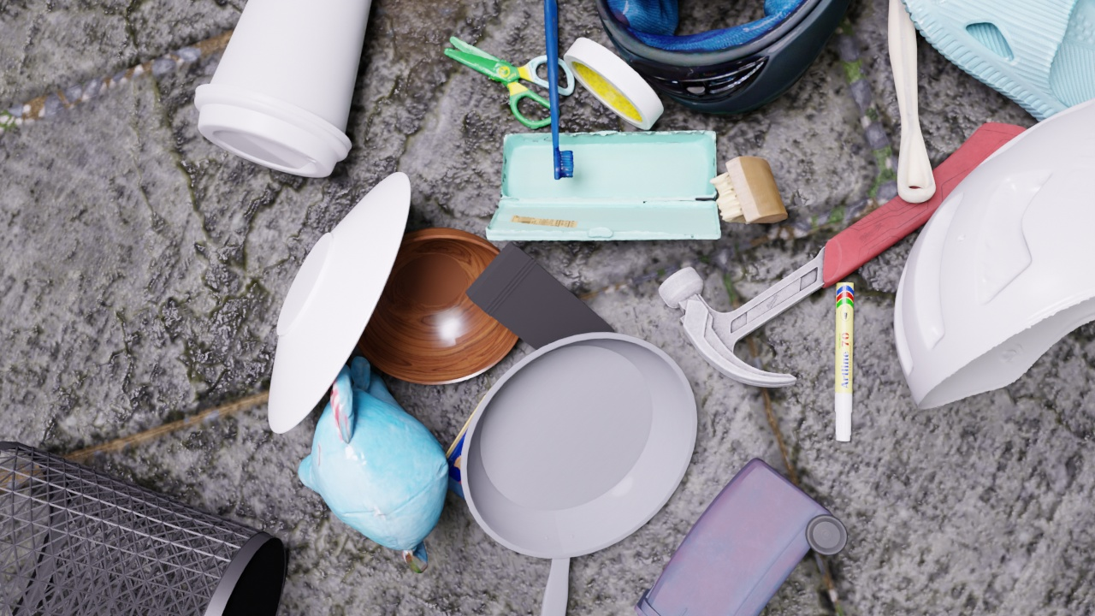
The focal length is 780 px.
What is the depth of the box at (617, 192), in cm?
66.1
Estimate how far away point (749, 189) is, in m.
0.61
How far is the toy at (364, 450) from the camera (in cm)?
62.9
